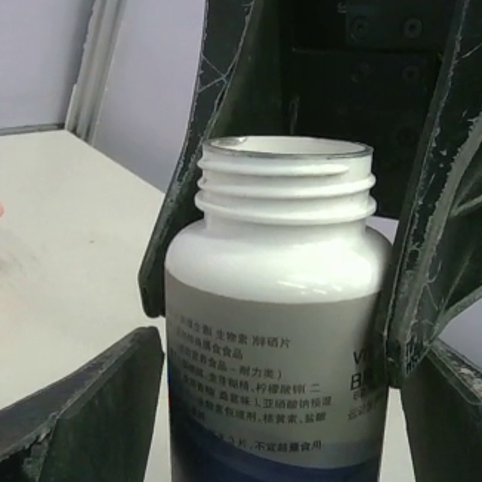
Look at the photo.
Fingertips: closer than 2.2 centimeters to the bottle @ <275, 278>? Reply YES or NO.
NO.

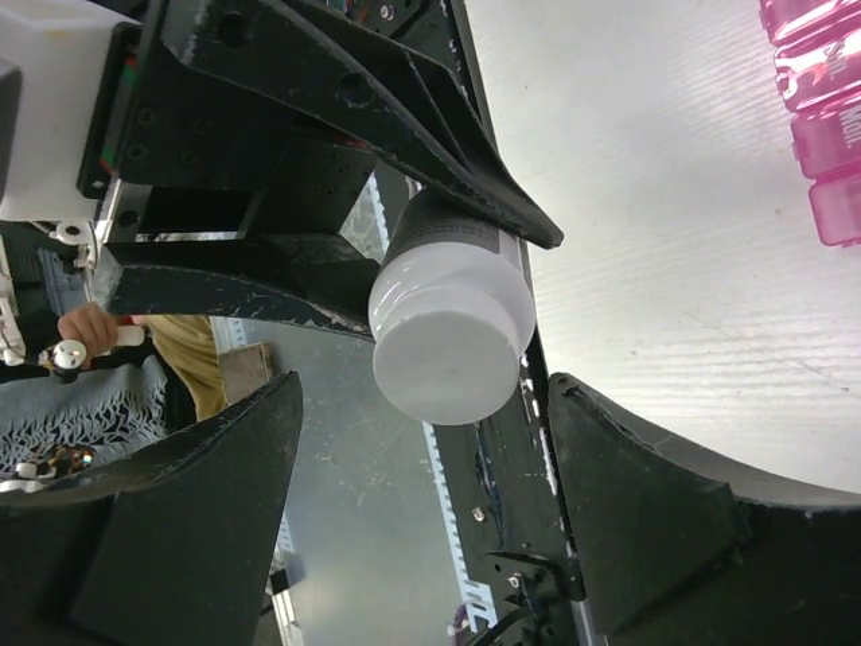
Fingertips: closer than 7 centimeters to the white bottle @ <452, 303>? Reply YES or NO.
YES.

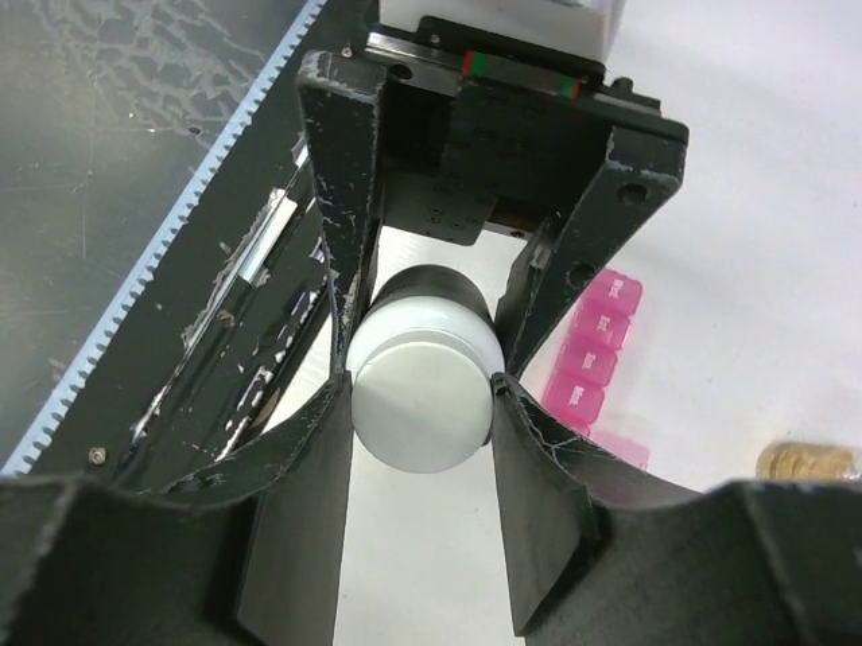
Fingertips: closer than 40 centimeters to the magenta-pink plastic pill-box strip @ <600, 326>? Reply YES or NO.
YES.

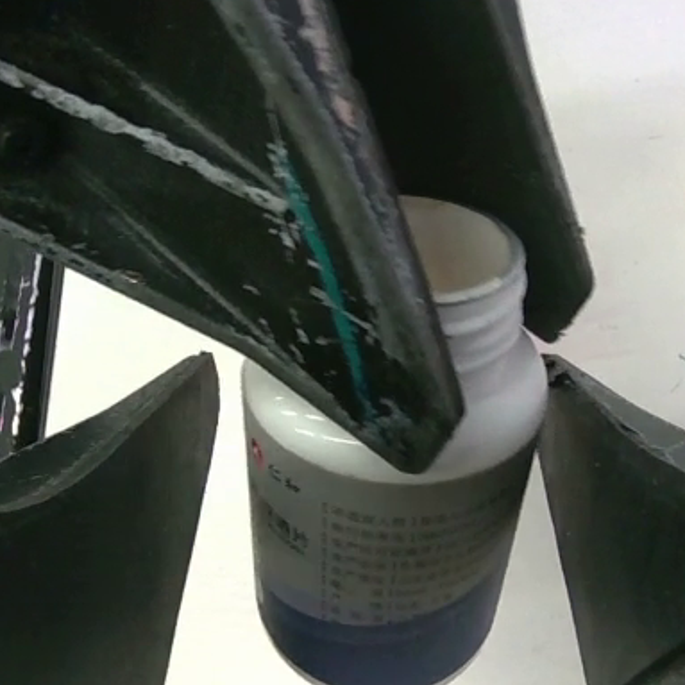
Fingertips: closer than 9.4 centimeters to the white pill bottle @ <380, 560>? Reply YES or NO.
YES.

